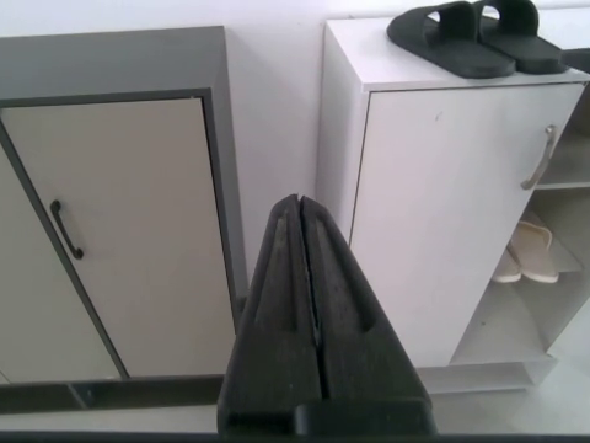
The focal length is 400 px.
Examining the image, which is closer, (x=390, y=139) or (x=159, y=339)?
(x=390, y=139)

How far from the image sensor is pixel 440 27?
529 millimetres

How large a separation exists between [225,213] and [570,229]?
68.1 cm

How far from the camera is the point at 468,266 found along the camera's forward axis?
2.118 ft

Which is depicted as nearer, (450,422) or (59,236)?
(59,236)

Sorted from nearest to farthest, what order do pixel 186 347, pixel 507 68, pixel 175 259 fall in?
pixel 507 68, pixel 175 259, pixel 186 347

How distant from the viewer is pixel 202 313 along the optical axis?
2.229 ft

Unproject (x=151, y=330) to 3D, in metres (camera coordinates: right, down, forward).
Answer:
(-0.259, 0.197, 0.700)

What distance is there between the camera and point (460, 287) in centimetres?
67.7

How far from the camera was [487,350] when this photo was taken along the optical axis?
869mm

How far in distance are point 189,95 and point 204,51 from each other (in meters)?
0.134

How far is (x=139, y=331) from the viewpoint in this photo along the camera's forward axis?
2.294 ft

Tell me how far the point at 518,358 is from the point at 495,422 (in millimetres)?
163

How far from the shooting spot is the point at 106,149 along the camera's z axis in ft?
1.539

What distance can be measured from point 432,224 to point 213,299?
365 mm

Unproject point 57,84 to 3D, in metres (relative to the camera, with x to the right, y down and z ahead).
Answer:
(-0.281, -0.162, 0.451)

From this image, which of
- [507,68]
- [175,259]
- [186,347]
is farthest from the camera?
[186,347]

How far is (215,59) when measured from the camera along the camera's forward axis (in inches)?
20.20

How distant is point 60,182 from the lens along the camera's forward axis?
1.614 feet

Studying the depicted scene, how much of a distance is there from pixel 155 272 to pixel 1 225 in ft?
0.722

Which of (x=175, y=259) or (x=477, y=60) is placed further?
(x=175, y=259)

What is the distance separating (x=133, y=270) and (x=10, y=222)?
17.9 cm

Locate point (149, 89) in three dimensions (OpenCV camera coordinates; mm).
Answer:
(-163, -148, 437)
